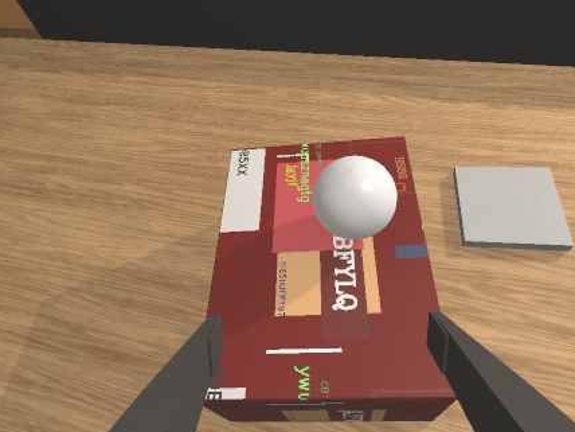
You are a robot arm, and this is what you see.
Prompt: Depth of the tile seen at 511,209 from the viewer?
Response: 36.5 centimeters

Prompt: Give me the depth of the surface at 556,355.
Response: 29.8 centimeters

Prompt: What's the length of the vector from the ball seen at 355,197 to the tile seen at 511,209?
Response: 21.3 centimeters

Prompt: depth from camera for the box seen at 321,298
Response: 25.8 centimeters

Prompt: What is the depth value of the ball seen at 355,197?
Response: 23.8 centimeters

Prompt: Give me the range from the camera to the surface at 20,377.
Response: 35.0 centimeters

